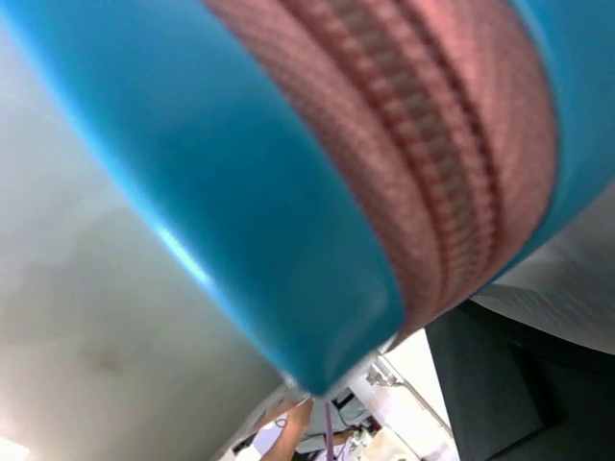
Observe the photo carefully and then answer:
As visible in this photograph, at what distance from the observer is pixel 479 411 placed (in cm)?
10.1

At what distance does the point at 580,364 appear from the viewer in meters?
0.069

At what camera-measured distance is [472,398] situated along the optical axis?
105 millimetres

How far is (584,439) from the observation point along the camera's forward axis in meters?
0.064

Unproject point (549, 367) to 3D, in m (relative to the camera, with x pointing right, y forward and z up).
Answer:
(0.045, 0.072, -0.025)

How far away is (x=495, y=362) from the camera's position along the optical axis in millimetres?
92

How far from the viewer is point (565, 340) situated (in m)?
0.086

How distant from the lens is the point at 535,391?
0.076 m

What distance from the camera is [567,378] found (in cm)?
6.7

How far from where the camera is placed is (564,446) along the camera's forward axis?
6.9 centimetres
